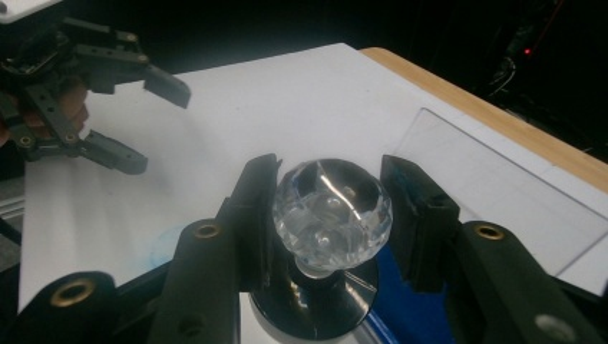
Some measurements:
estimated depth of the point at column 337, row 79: 472mm
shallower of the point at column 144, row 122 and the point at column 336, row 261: the point at column 336, row 261
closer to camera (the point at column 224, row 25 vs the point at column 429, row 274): the point at column 429, row 274
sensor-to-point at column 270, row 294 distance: 111mm
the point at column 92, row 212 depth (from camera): 265mm
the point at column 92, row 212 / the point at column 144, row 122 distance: 136mm
